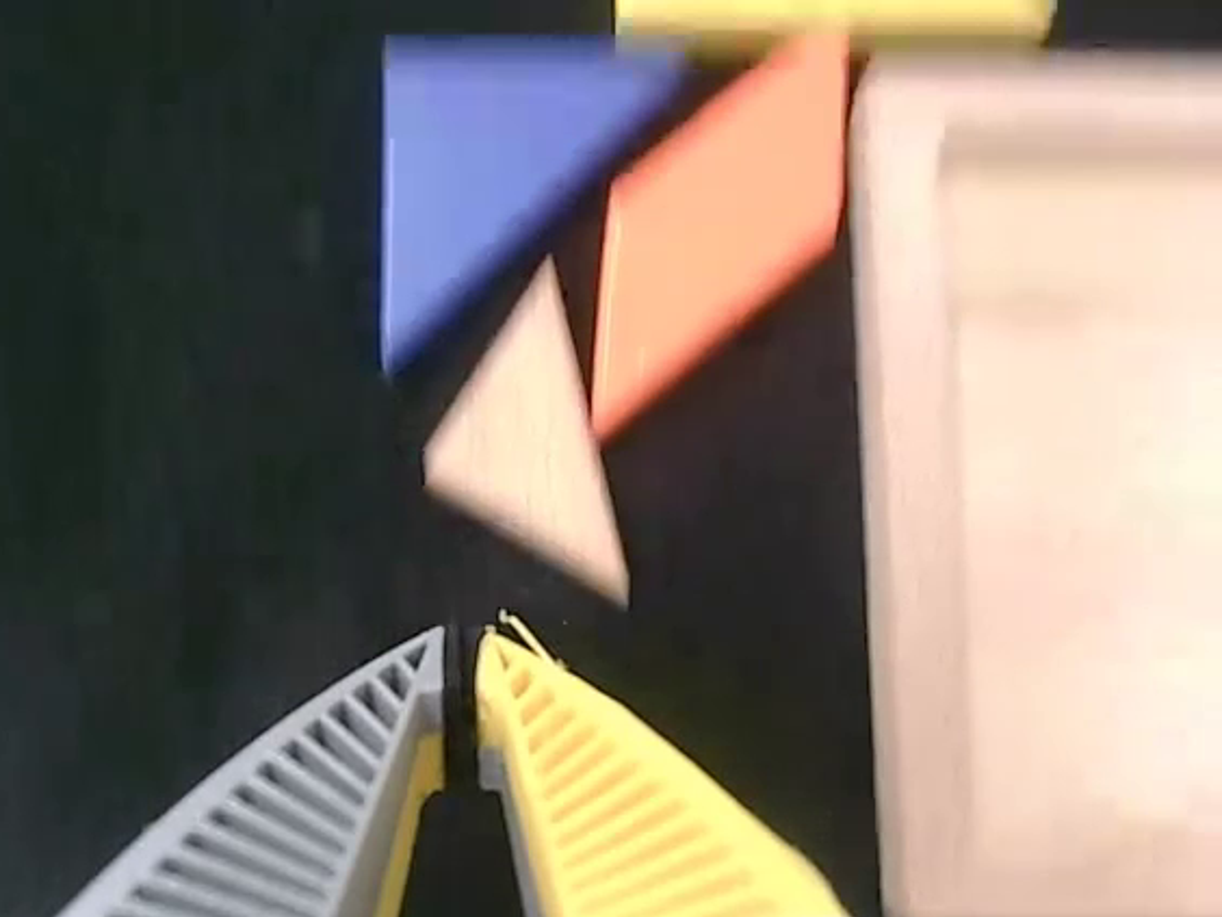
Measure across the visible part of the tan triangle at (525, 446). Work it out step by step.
Physical size: about 2.6 cm
Endpoints: (426, 471), (588, 431)
Size in pixels = sqrt((588 - 426)^2 + (471 - 431)^2) = 167 px
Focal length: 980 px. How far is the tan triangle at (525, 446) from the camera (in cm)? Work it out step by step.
Distance = focal length * physical size / size in pixels = 980 * 2.6 / 167 = 15.3 cm
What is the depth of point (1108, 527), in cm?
14.7
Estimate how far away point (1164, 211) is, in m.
0.16
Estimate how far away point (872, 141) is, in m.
0.16
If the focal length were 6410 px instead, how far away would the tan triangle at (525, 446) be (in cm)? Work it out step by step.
Distance = focal length * physical size / size in pixels = 6410 * 2.6 / 167 = 99.8 cm
